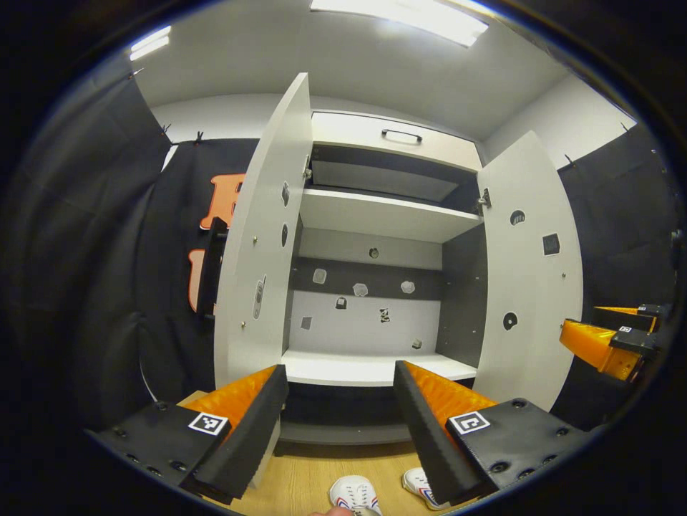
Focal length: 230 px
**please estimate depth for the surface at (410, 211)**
20.1 in.

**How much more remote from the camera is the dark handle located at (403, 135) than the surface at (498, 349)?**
6.8 in.

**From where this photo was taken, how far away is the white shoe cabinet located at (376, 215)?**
21.5 in.

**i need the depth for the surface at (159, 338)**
25.5 in.

